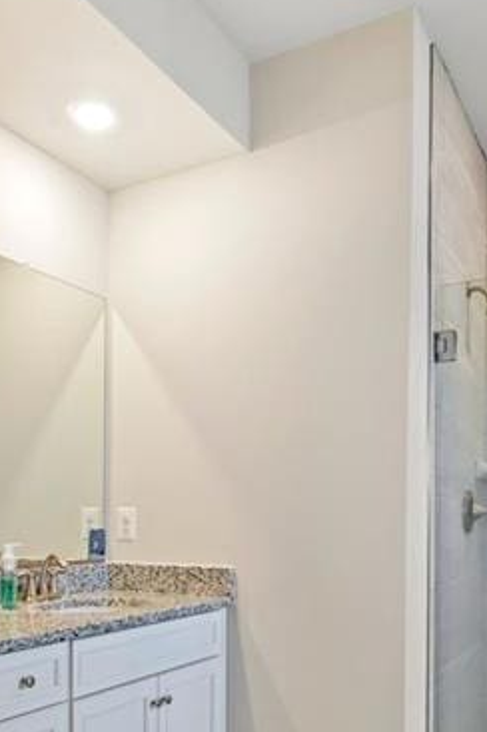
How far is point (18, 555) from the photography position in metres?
2.30

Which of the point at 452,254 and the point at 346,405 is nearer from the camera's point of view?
the point at 346,405

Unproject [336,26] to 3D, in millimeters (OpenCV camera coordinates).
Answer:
(285, -1039, 2544)

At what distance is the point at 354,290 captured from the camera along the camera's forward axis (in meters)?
2.35

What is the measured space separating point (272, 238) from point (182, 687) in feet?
4.96

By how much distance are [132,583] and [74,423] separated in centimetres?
65

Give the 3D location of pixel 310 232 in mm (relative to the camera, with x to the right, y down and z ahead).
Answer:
(213, -412, 2471)

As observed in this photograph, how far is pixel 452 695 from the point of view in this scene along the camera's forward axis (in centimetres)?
239

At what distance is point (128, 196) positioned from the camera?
2911 millimetres

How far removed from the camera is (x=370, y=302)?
2311 millimetres

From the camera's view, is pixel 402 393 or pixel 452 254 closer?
pixel 402 393

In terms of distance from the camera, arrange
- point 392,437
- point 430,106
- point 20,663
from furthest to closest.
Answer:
point 430,106, point 392,437, point 20,663

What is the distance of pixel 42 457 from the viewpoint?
2.51m

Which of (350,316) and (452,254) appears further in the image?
(452,254)

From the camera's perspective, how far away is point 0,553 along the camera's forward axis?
223cm

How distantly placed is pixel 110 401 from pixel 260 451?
702 millimetres

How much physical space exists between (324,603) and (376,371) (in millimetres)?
749

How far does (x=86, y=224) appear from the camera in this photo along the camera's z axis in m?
2.83

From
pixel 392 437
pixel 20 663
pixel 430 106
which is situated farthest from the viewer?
pixel 430 106

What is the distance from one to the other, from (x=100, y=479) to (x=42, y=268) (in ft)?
2.62

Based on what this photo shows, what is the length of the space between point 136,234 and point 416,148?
3.47 ft

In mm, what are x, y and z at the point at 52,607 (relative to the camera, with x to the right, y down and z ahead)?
(-607, 767, 2119)

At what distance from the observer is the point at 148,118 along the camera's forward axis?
2464 millimetres
